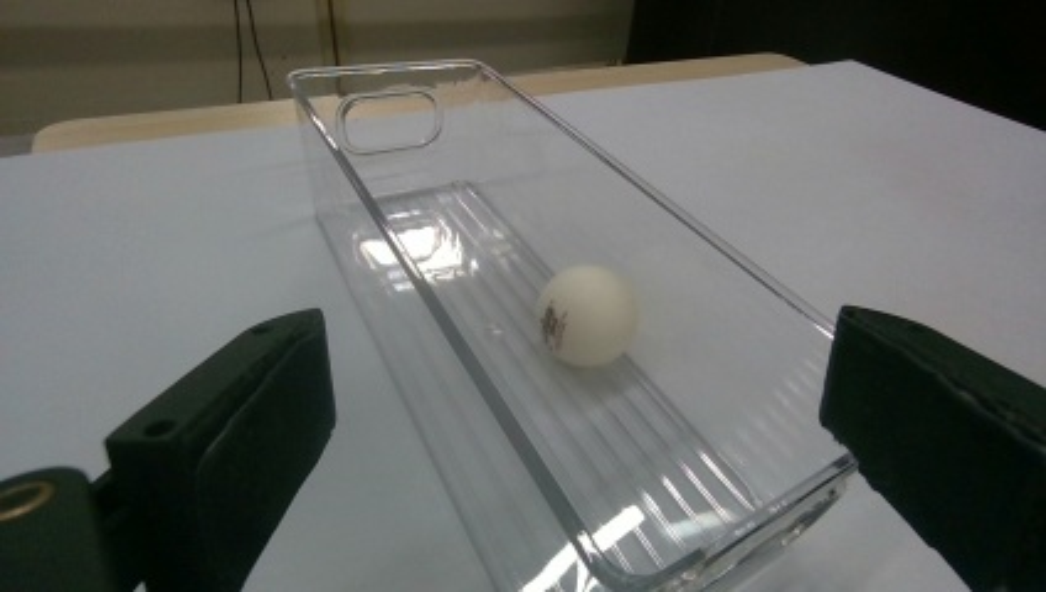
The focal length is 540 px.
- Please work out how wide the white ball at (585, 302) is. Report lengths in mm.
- 37 mm.
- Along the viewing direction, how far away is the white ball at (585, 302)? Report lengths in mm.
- 197 mm.
